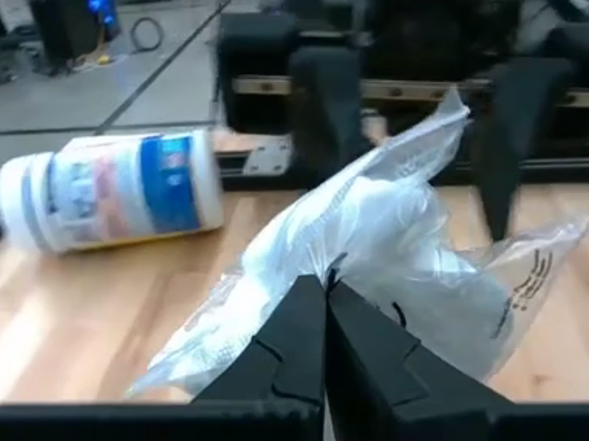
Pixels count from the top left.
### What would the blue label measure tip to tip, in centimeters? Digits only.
9.4

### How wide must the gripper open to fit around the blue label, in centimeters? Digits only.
4.8

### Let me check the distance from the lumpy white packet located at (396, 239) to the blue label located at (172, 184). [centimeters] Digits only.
39.7

